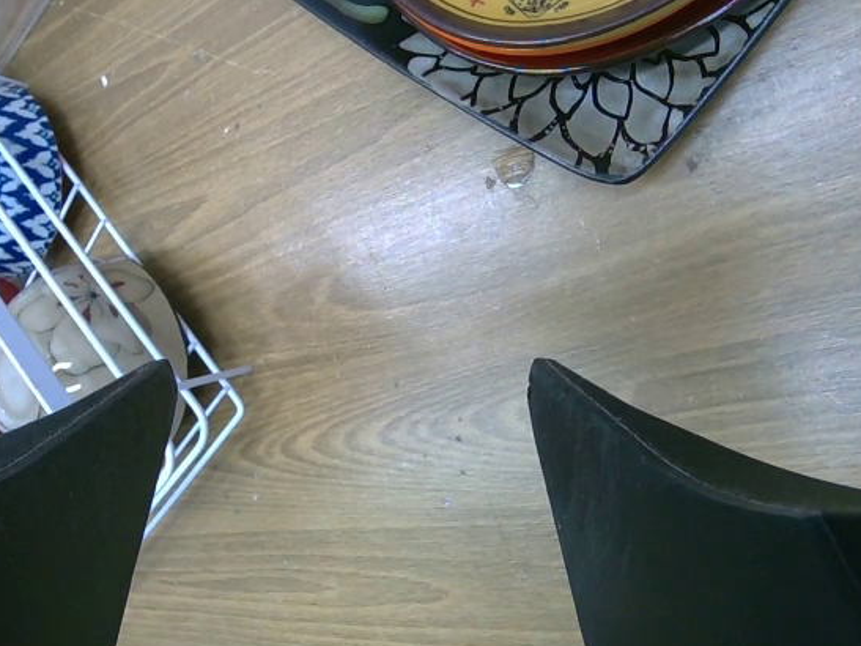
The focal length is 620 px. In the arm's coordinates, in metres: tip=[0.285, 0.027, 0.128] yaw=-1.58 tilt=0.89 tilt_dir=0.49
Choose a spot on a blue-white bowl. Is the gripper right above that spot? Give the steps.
Blue-white bowl: at (8, 107)
Where the gripper would land: (506, 311)
Gap right in the picture ~ -0.270 m
Gap up in the picture ~ 0.103 m
Picture right, in the arm's axes = (cos(yaw), sin(yaw)) = (cos(-1.58), sin(-1.58)) = (-0.009, -1.000)
Picture up, in the arm's axes = (-sin(yaw), cos(yaw)) = (1.000, -0.009)
Move = gap right * picture right + gap up * picture up = -0.270 * (-0.009, -1.000) + 0.103 * (1.000, -0.009) = (0.105, 0.269) m
New position = tip + move = (0.285, 0.027) + (0.105, 0.269) = (0.390, 0.296) m
Distance to move = sqrt(0.105**2 + 0.269**2) = 0.289 m
Lined up (within 0.02 m)? 0.289 >= 0.02, so no
